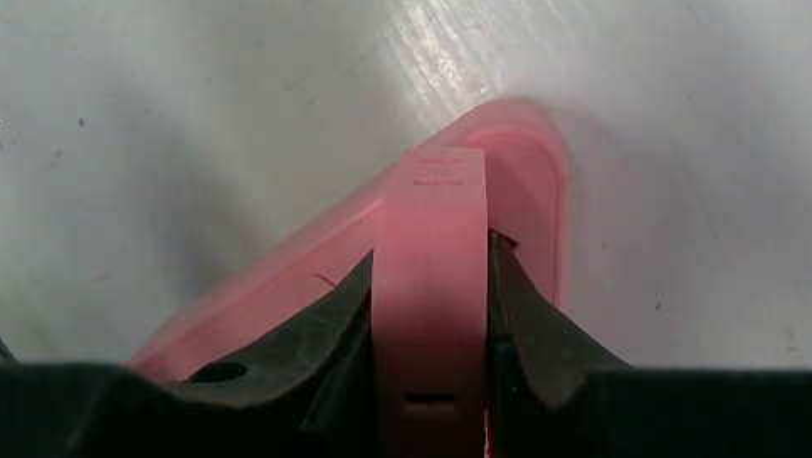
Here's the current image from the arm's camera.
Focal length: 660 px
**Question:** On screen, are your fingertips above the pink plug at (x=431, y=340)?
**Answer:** Yes.

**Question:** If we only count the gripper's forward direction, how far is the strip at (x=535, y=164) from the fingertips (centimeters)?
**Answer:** 1.6 cm.

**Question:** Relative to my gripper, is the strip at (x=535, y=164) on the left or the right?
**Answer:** Right.

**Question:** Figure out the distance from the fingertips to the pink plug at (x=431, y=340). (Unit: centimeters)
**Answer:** 5.0 cm.

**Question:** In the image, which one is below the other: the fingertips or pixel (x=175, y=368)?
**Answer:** Pixel (x=175, y=368).

